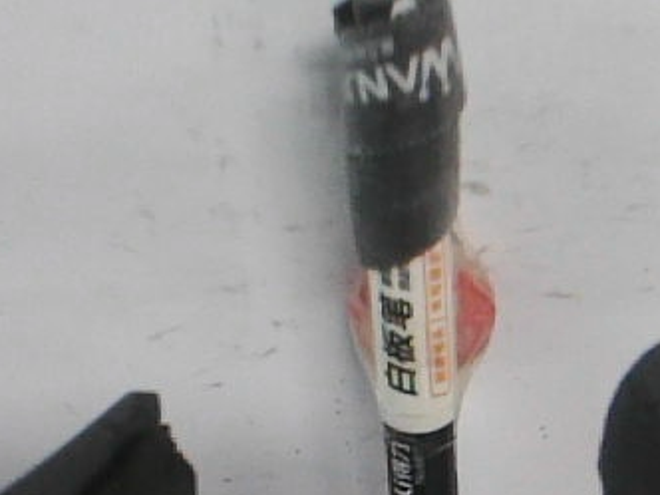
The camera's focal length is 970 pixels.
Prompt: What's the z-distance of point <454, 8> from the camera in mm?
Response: ~172 mm

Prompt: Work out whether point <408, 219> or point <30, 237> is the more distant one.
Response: point <30, 237>

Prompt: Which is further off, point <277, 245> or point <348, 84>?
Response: point <277, 245>

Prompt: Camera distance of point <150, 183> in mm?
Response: ~198 mm

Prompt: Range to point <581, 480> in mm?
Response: ~225 mm

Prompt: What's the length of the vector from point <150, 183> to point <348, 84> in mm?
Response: ~58 mm

